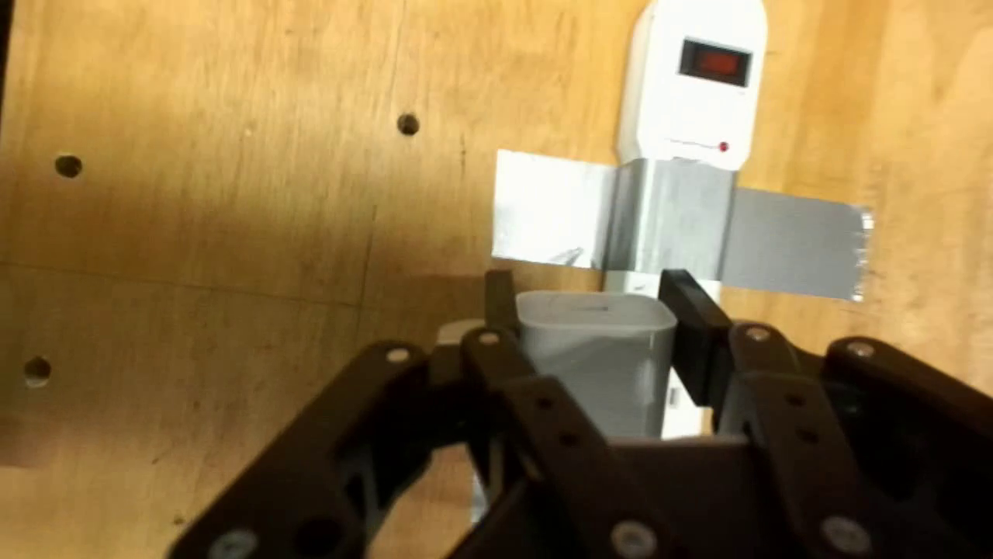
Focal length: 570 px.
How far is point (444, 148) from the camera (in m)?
0.243
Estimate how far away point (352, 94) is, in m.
0.235
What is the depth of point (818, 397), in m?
0.097
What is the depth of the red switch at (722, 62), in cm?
24.2
